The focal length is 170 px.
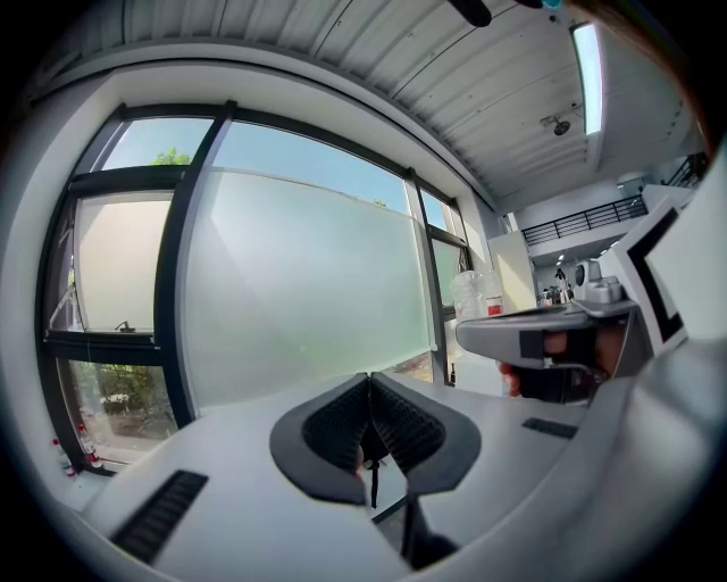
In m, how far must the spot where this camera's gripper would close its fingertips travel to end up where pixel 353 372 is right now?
0.956

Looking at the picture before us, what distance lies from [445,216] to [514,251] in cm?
98.7

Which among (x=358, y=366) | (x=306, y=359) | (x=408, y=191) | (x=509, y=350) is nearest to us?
(x=509, y=350)

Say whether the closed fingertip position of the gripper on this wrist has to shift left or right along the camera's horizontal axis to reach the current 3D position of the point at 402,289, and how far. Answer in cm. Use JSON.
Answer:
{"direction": "right", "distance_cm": 28.1}

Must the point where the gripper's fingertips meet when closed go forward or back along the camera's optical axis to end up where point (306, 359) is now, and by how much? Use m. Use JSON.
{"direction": "forward", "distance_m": 0.710}

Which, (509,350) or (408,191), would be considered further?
(408,191)

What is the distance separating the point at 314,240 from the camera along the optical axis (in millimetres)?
946

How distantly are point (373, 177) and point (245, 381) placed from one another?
1.695 meters

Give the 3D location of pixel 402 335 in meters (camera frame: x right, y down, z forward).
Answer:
(0.278, 0.342, 1.214)

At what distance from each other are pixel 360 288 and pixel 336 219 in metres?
0.465

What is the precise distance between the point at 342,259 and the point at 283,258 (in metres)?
0.347

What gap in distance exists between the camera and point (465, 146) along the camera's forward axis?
4.831ft

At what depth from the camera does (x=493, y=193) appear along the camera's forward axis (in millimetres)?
2297

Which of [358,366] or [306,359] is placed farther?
[358,366]

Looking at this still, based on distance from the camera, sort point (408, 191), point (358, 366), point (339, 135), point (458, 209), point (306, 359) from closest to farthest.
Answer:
point (306, 359), point (358, 366), point (339, 135), point (408, 191), point (458, 209)

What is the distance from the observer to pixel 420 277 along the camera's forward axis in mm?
1436

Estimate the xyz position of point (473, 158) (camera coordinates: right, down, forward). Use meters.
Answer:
(1.365, -1.646, 1.642)

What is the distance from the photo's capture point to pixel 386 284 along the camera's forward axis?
1.201 meters

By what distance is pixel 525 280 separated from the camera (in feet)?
4.660

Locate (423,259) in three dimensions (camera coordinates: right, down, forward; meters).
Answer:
(0.507, -0.255, 1.435)

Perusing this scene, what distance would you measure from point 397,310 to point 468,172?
6.356 feet

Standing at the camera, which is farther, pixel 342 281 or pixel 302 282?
pixel 342 281

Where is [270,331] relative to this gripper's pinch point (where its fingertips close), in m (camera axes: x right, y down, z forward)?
(-0.454, 0.148, 0.640)

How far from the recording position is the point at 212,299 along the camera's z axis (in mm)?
623

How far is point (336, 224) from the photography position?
1.046 metres

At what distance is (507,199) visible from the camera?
2.307m

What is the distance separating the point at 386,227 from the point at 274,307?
98.2 cm
